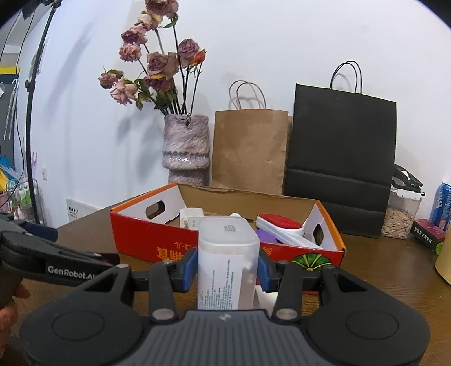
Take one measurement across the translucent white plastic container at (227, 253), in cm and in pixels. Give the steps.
Actual span: about 3.4 cm
Opposite edges: (198, 262), (257, 263)
Apparent span = sqrt((257 - 198)^2 + (263 - 262)^2) = 59 px
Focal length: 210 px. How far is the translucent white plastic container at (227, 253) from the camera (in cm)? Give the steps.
Depth = focal length * actual span / apparent span = 210 * 3.4 / 59 = 12.1 cm
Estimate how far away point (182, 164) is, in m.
0.523
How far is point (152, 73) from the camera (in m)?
0.390
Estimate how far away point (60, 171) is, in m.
0.977
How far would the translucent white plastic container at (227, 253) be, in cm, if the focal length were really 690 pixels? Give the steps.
Depth = focal length * actual span / apparent span = 690 * 3.4 / 59 = 39.8 cm
